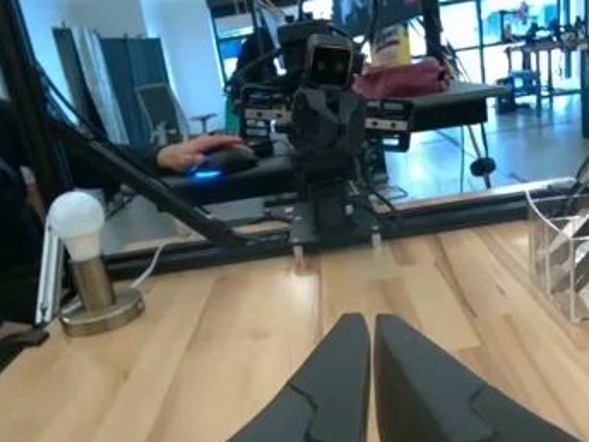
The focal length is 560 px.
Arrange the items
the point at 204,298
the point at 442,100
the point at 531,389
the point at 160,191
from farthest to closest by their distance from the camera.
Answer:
the point at 442,100, the point at 160,191, the point at 204,298, the point at 531,389

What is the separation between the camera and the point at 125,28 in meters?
4.708

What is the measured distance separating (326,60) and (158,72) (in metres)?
4.476

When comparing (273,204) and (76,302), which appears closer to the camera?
(76,302)

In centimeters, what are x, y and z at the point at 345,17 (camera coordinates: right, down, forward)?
(12.9, -51.2, 141.9)

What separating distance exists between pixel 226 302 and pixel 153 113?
4454 millimetres

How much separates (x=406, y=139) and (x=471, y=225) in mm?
207

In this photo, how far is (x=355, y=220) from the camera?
2.531 feet

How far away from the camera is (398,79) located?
3.697 ft

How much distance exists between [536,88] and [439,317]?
15.545 feet

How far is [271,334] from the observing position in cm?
54.6

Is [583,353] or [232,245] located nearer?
[583,353]

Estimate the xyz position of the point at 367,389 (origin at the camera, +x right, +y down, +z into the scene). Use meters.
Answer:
(0.010, 0.023, 0.074)

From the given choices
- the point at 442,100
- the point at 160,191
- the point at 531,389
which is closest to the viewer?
the point at 531,389

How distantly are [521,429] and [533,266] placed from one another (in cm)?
57.4

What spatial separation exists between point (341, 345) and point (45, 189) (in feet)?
2.408

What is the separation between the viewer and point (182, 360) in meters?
0.527

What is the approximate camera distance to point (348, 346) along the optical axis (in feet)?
0.285

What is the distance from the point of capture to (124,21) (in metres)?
4.698

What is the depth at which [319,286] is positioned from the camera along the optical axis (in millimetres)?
644

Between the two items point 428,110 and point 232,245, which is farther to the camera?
point 428,110

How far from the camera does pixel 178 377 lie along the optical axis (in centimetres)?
50.0

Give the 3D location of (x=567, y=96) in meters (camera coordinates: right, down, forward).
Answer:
(2.380, -1.080, 4.764)
